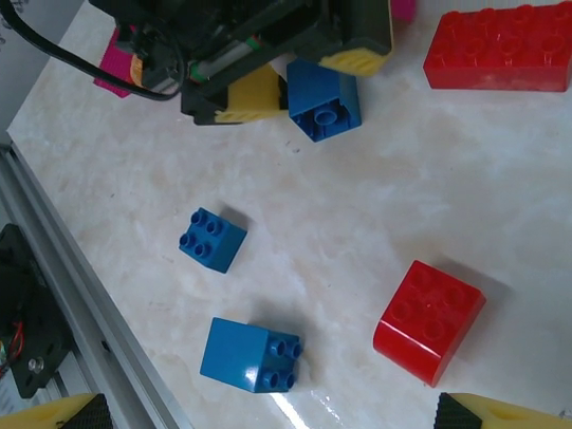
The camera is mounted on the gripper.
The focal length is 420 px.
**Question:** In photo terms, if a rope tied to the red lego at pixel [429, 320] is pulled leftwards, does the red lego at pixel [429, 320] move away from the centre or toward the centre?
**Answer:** toward the centre

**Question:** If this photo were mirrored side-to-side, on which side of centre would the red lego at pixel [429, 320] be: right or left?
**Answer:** left

